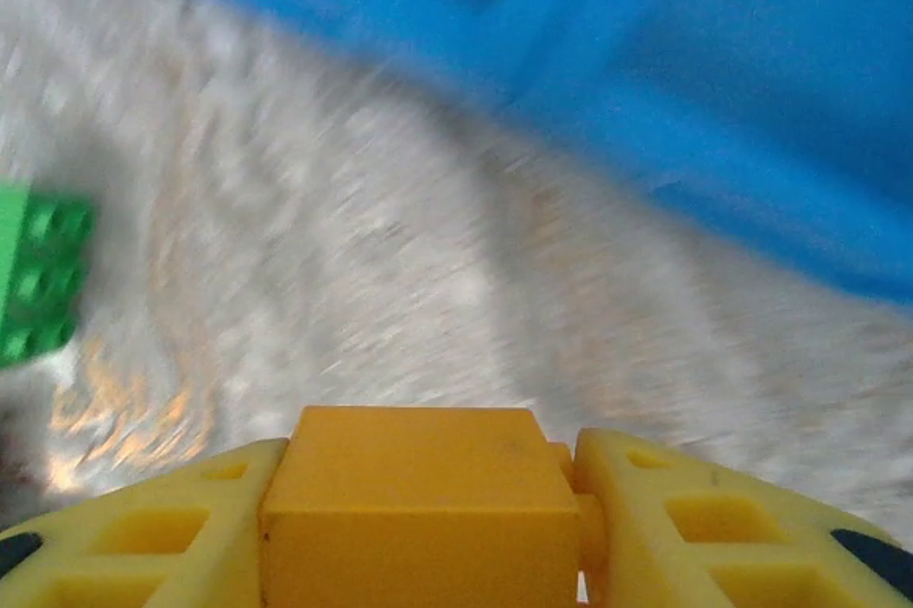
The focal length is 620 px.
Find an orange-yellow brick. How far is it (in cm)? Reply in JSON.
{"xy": [414, 480], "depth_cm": 7.8}
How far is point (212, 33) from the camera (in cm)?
18.7
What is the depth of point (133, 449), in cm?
18.4
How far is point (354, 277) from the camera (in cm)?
18.9
